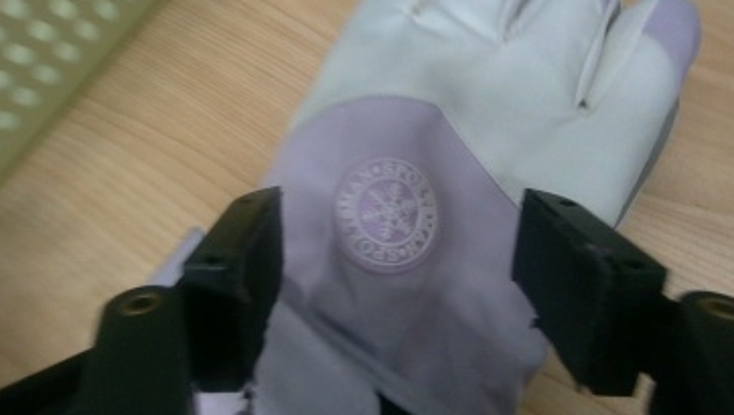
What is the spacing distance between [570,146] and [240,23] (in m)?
0.191

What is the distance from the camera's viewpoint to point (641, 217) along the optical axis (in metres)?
0.173

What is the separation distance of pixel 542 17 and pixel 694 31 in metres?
0.048

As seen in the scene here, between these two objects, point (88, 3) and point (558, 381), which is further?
point (88, 3)

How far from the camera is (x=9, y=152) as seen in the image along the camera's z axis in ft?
0.706

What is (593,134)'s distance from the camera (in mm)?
112

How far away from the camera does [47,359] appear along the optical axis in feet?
0.618

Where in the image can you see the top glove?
(455, 81)

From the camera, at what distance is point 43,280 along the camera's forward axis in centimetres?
20.0

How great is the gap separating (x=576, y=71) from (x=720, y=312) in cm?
7.7

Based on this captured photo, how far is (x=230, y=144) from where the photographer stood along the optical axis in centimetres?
21.1

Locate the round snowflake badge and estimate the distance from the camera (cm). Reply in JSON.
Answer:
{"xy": [384, 211], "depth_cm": 9.3}

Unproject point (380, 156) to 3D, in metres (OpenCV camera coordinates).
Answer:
(0.003, -0.011, 0.096)

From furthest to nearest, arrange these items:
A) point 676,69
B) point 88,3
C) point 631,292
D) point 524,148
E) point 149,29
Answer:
1. point 149,29
2. point 88,3
3. point 676,69
4. point 524,148
5. point 631,292

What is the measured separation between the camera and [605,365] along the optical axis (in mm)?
72

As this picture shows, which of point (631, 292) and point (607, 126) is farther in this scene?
point (607, 126)

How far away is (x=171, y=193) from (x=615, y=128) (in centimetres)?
18.3

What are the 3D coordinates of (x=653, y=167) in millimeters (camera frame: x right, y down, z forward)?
(114, -16, 177)

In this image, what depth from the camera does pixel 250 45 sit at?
0.228 m
